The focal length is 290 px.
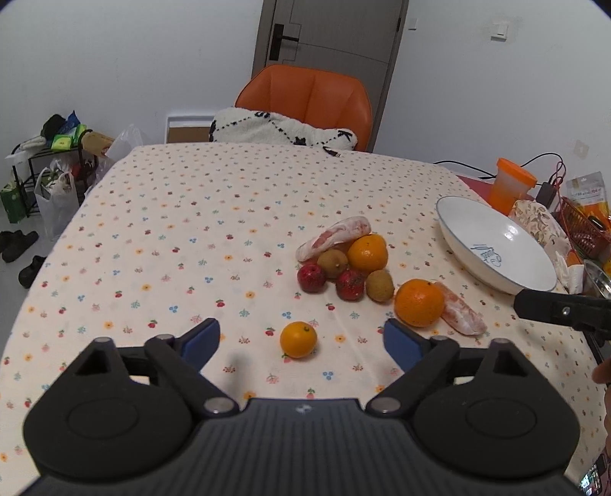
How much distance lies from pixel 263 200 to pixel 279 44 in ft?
4.89

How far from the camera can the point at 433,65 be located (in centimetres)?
116.7

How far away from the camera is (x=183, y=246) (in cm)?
25.9

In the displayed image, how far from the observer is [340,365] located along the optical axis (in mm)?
190

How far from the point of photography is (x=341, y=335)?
212mm

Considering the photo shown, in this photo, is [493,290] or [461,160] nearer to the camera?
[493,290]

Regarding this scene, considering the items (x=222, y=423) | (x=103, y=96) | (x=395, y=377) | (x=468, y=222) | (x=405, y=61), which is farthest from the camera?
(x=405, y=61)

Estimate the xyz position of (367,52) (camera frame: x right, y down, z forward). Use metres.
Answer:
(0.403, -1.278, 1.423)

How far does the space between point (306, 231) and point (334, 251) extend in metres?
0.07

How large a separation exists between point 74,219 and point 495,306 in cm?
50.3

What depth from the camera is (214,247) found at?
10.50 inches

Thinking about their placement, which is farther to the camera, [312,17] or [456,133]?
[312,17]

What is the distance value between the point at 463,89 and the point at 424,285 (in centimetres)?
130.9

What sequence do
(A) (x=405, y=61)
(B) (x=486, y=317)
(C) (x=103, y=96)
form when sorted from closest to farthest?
(B) (x=486, y=317) → (C) (x=103, y=96) → (A) (x=405, y=61)

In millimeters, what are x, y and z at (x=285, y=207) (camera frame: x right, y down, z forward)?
(-23, -58, 345)

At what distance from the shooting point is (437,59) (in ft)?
3.69

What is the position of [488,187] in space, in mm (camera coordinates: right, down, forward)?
(486, -176, 617)

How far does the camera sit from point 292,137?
33.51 inches

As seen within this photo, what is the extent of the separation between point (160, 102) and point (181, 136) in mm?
269

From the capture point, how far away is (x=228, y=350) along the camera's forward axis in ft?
0.61

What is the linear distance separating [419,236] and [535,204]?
31.4 centimetres

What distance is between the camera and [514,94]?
2.467 feet

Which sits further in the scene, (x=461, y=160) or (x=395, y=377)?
(x=461, y=160)
